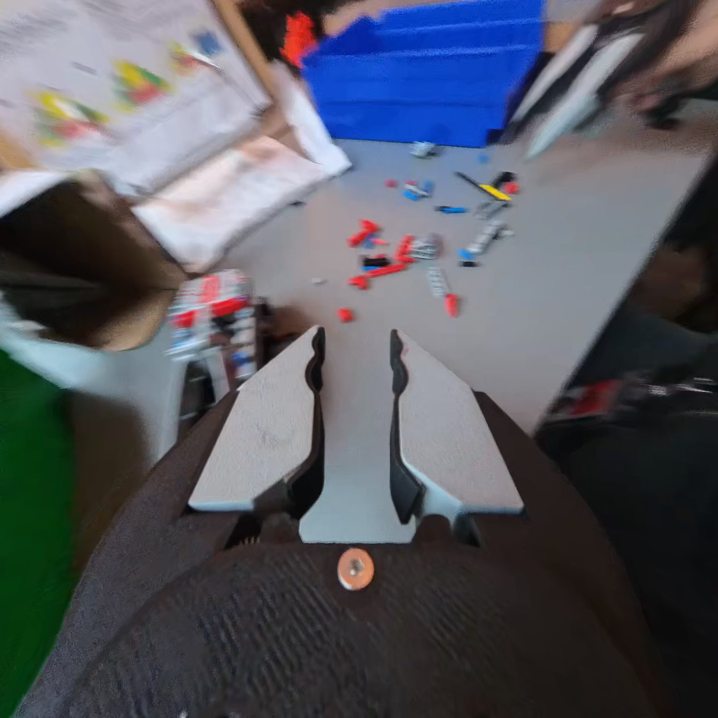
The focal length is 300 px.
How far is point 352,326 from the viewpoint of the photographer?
288 millimetres

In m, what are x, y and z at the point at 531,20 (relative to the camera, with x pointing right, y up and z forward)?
(0.246, 0.482, 0.428)

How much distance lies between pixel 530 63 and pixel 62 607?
2.428 ft

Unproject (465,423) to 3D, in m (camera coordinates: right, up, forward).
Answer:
(0.029, -0.018, 0.083)

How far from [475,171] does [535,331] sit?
0.259m

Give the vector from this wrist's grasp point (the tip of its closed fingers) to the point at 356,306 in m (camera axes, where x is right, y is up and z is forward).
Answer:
(-0.002, 0.038, 0.149)

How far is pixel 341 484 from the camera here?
0.703 feet

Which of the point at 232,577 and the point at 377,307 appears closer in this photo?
the point at 232,577

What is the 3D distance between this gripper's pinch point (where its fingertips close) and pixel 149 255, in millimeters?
279

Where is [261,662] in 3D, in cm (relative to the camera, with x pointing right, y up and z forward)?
(-1.3, -4.1, 4.1)

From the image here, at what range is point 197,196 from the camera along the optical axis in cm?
41.7

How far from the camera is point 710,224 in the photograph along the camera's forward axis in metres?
0.655

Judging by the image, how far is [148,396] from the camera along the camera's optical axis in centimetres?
28.0

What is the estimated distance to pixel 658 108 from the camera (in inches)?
12.26

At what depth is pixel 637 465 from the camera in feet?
0.606

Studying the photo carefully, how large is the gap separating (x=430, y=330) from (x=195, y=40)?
0.466 meters

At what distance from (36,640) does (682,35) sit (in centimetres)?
62.2

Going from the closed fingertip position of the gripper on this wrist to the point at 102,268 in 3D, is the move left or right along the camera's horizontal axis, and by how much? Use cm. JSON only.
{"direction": "left", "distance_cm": 29.1}

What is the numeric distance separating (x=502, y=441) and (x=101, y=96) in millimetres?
509

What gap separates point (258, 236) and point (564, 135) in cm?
42.4

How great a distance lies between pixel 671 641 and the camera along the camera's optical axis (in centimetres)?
14.2

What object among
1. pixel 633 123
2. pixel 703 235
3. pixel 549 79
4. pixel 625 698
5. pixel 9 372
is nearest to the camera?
pixel 625 698

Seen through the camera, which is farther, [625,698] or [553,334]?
[553,334]

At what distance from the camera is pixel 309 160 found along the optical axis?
45.7 cm

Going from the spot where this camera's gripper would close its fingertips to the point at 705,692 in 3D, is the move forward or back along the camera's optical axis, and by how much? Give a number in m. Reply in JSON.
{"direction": "back", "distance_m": 0.025}

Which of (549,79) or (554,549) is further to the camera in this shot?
(549,79)

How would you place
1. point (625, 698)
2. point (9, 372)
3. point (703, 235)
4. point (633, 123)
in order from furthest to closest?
point (703, 235), point (633, 123), point (9, 372), point (625, 698)
